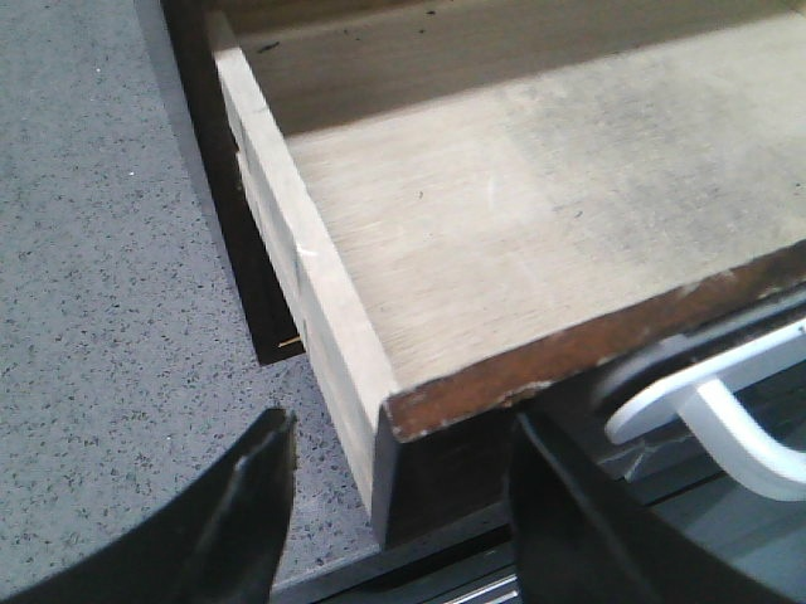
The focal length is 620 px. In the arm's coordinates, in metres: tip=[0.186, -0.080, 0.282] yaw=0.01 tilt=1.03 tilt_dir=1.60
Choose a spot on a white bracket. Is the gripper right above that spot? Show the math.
White bracket: pixel (698, 393)
Spot straight below the gripper: (401, 453)
Offset right in the image: about 0.070 m
Offset up in the image: about 0.025 m
Image right, in the arm's axes = (cos(yaw), sin(yaw)) = (cos(0.01), sin(0.01)) = (1.000, 0.010)
Image up, in the arm's axes = (-sin(yaw), cos(yaw)) = (-0.010, 1.000)
Move = offset right * image right + offset up * image up = 0.070 * (1.000, 0.010) + 0.025 * (-0.010, 1.000) = (0.070, 0.026) m
New position = tip + move = (0.186, -0.080) + (0.070, 0.026) = (0.256, -0.054) m
Distance to move = sqrt(0.070^2 + 0.026^2) = 0.075 m
Lined up (within 0.02 m)? 0.075 >= 0.02, so no
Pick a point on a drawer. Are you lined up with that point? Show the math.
Drawer: pixel (505, 194)
Spot straight below the gripper: (401, 453)
Offset right in the image: about 0.040 m
Offset up in the image: about 0.136 m
Image right, in the arm's axes = (cos(yaw), sin(yaw)) = (cos(0.01), sin(0.01)) = (1.000, 0.010)
Image up, in the arm's axes = (-sin(yaw), cos(yaw)) = (-0.010, 1.000)
Move = offset right * image right + offset up * image up = 0.040 * (1.000, 0.010) + 0.136 * (-0.010, 1.000) = (0.039, 0.136) m
New position = tip + move = (0.186, -0.080) + (0.039, 0.136) = (0.225, 0.056) m
Distance to move = sqrt(0.039^2 + 0.136^2) = 0.141 m
Lined up (within 0.02 m)? 0.141 >= 0.02, so no
